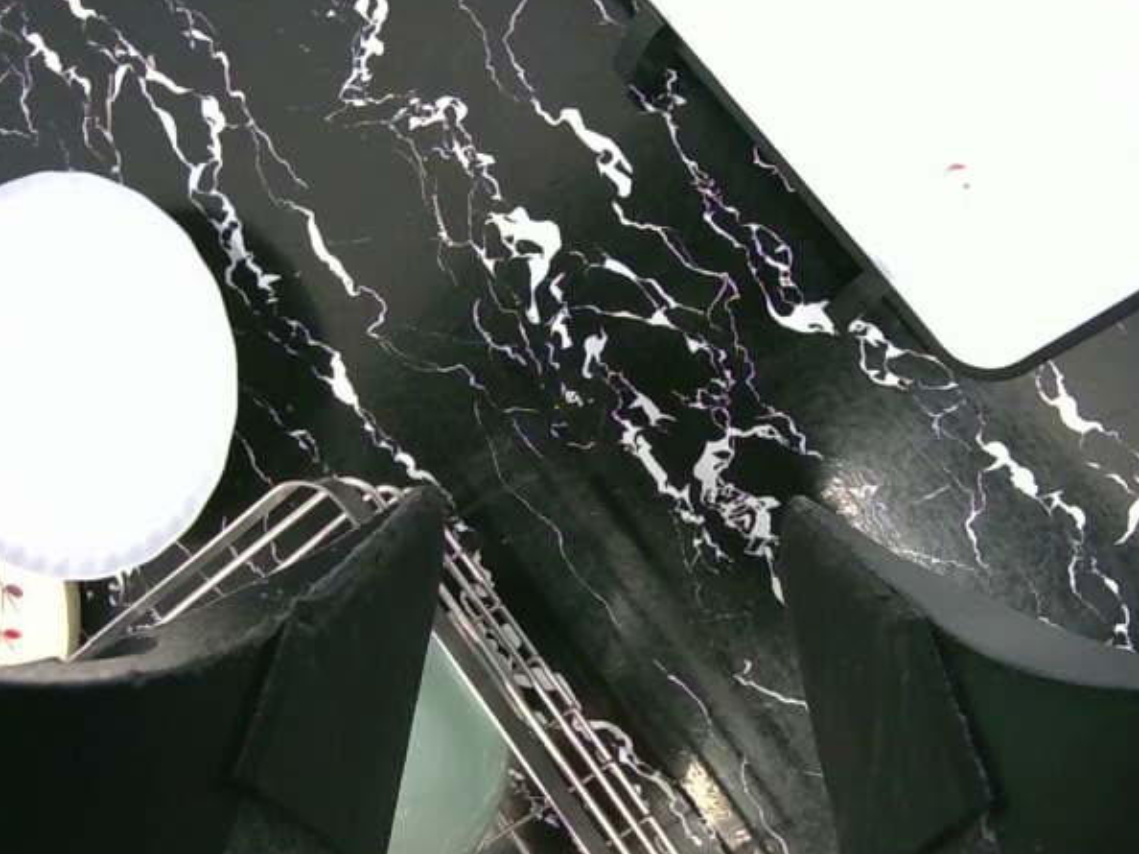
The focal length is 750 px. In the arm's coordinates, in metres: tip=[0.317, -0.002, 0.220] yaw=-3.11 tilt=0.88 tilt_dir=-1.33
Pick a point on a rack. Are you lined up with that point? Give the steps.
Rack: at (296, 519)
Going straight down, the gripper lands at: (719, 451)
Gap right in the picture ≈ -0.222 m
Gap up in the picture ≈ -0.037 m
Picture right, in the arm's axes = (cos(yaw), sin(yaw)) = (cos(-3.11), sin(-3.11)) = (-1.000, -0.032)
Picture up, in the arm's axes = (-sin(yaw), cos(yaw)) = (0.032, -1.000)
Move = gap right × picture right + gap up × picture up = -0.222 × (-1.000, -0.032) + (-0.037) × (0.032, -1.000) = (0.221, 0.044) m
Target = tip + move = (0.317, -0.002) + (0.221, 0.044) = (0.538, 0.042) m
Distance to move = √(0.221² + 0.044²) = 0.225 m
Lined up (within 0.02 m)? 0.225 ≥ 0.02, so no
